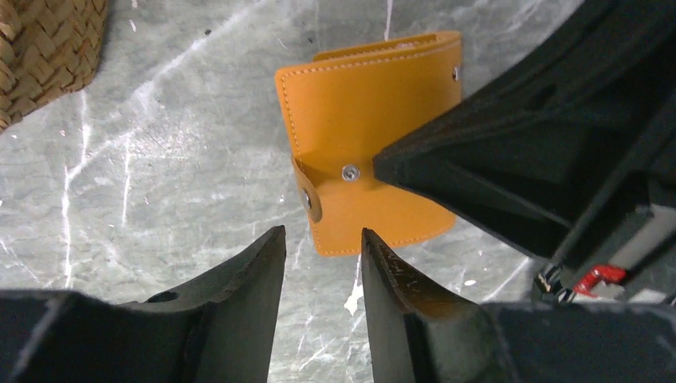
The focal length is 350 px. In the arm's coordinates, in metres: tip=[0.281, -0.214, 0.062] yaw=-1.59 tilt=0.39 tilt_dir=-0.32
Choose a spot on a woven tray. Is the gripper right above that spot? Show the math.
Woven tray: pixel (50, 28)
Spot straight below the gripper: (321, 223)
Offset right in the picture: about -0.087 m
Offset up in the picture: about 0.080 m
Picture right, in the arm's axes = (cos(yaw), sin(yaw)) = (cos(-1.59), sin(-1.59)) = (-0.019, -1.000)
Picture up, in the arm's axes = (-sin(yaw), cos(yaw)) = (1.000, -0.019)
Move = offset right * picture right + offset up * picture up = -0.087 * (-0.019, -1.000) + 0.080 * (1.000, -0.019) = (0.082, 0.085) m
Goal = tip + move = (0.281, -0.214) + (0.082, 0.085) = (0.363, -0.129) m
Distance to move = sqrt(0.082^2 + 0.085^2) = 0.118 m
Lined up (within 0.02 m)? 0.118 >= 0.02, so no
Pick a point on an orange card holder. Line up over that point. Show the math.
Orange card holder: pixel (359, 96)
Spot straight below the gripper: (321, 223)
Offset right in the picture: about 0.018 m
Offset up in the picture: about 0.053 m
Picture right, in the arm's axes = (cos(yaw), sin(yaw)) = (cos(-1.59), sin(-1.59)) = (-0.019, -1.000)
Picture up, in the arm's axes = (-sin(yaw), cos(yaw)) = (1.000, -0.019)
Move = offset right * picture right + offset up * picture up = 0.018 * (-0.019, -1.000) + 0.053 * (1.000, -0.019) = (0.053, -0.019) m
Goal = tip + move = (0.281, -0.214) + (0.053, -0.019) = (0.334, -0.233) m
Distance to move = sqrt(0.053^2 + (-0.019)^2) = 0.056 m
Lined up before moving (within 0.02 m)? 0.056 >= 0.02, so no
